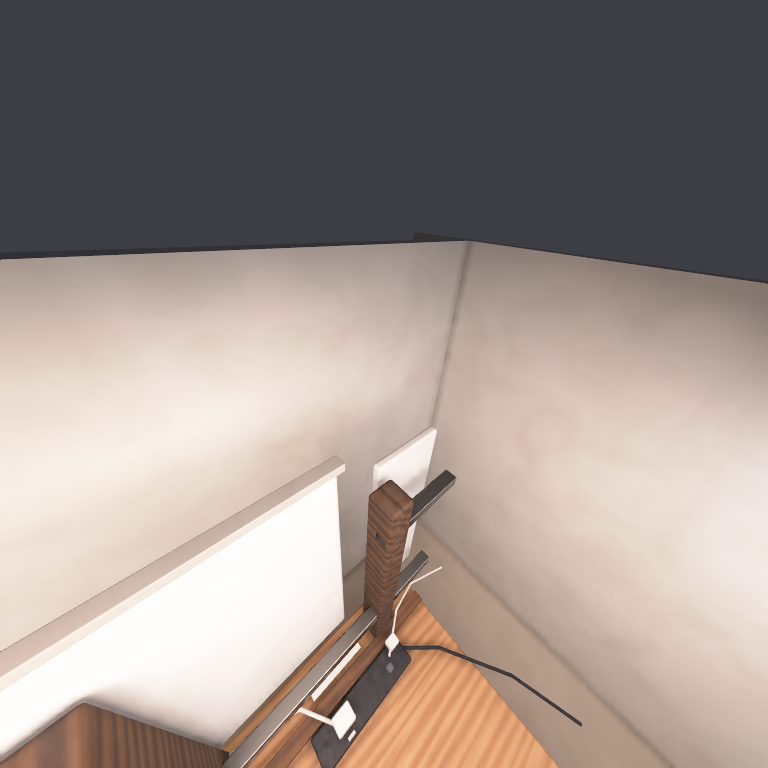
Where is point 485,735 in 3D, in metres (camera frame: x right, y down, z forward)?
(0.464, 1.605, 1.235)

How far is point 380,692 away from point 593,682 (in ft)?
5.461

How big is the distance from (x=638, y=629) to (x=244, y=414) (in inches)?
92.85

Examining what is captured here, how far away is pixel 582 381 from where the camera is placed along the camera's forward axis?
1.297 meters

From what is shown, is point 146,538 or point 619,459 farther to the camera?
point 619,459

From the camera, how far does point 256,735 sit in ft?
3.256

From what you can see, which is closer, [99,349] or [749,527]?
[99,349]

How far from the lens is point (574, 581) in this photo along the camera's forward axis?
67.04 inches

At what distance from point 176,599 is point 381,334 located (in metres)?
1.113

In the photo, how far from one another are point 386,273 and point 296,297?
43.2cm

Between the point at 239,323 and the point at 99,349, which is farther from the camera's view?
the point at 239,323

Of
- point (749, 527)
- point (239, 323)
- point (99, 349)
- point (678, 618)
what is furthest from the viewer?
point (678, 618)

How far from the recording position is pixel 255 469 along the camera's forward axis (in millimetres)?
1163

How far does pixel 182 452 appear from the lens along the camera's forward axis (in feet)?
3.000

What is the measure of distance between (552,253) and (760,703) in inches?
87.25

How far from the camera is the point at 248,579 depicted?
68.5cm

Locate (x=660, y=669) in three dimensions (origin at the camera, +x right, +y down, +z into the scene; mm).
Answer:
(1522, 1572, 1489)

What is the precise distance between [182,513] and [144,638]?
0.552 meters

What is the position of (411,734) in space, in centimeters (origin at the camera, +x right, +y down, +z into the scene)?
(12.5, 158.8, 122.5)

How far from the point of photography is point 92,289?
611mm

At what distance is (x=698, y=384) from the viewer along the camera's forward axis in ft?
3.339

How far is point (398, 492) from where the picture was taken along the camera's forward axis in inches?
36.17

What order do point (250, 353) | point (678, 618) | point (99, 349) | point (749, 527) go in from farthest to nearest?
1. point (678, 618)
2. point (749, 527)
3. point (250, 353)
4. point (99, 349)
